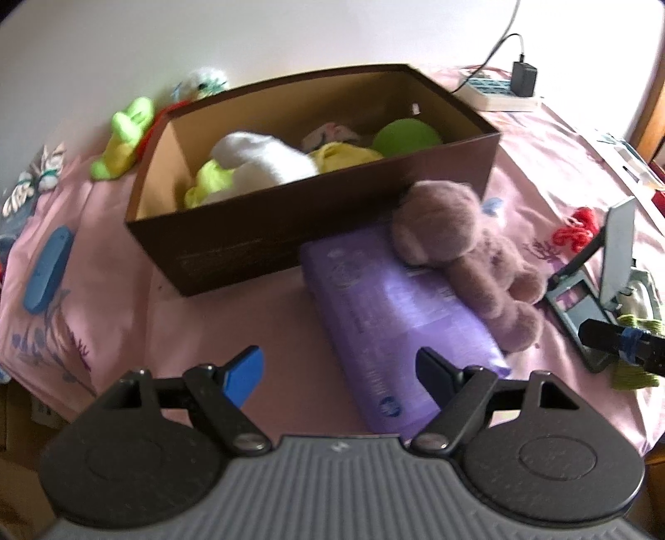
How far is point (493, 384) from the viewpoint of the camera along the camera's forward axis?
8.2cm

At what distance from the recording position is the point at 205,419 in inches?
2.66

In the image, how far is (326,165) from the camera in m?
0.287

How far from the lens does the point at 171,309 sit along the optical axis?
0.267 m

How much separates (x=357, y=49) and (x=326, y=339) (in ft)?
1.947

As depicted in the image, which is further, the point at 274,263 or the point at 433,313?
the point at 274,263

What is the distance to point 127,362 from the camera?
10.38 inches

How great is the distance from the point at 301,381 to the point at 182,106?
0.331m

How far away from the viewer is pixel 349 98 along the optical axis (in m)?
0.355

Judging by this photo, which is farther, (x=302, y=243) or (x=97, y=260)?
(x=97, y=260)

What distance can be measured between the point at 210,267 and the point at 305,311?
0.089m

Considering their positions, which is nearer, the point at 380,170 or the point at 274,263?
the point at 380,170

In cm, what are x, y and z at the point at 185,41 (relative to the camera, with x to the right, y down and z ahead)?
(-29.8, -44.5, 40.3)

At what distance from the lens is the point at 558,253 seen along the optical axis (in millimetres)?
278

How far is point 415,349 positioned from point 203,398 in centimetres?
12.4

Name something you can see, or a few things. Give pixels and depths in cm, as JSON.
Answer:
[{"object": "brown box", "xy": [316, 233], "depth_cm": 23.6}]

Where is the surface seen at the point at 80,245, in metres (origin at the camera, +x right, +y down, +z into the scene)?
(-0.382, -0.044, 0.328)

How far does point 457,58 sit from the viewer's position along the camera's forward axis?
22.43 inches
